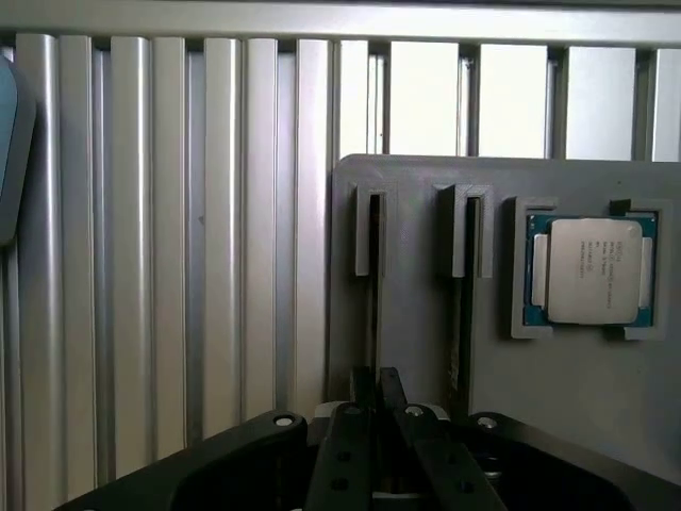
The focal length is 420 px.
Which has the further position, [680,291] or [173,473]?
[680,291]

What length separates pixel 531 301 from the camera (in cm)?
16.6

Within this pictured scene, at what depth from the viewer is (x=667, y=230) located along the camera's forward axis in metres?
0.167

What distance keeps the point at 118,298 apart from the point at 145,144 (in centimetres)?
6.9

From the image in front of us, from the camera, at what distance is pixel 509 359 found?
0.588ft

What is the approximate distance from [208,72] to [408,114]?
0.090 meters

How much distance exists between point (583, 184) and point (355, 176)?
3.84 inches

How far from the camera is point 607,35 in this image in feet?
0.605

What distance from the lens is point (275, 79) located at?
18.4 cm

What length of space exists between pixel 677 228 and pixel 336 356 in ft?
0.516

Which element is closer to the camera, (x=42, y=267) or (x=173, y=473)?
(x=173, y=473)

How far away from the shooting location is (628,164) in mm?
178

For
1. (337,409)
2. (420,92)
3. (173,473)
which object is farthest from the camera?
(420,92)

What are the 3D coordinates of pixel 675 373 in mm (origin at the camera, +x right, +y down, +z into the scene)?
(147, 49, 181)

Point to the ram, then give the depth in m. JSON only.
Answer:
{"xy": [376, 318], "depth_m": 0.172}

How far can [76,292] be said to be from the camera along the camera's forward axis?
0.184 metres

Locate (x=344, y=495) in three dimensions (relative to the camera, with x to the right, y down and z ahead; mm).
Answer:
(1, 41, 73)

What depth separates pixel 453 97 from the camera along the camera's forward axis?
184mm

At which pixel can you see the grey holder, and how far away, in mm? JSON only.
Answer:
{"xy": [416, 318], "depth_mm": 178}
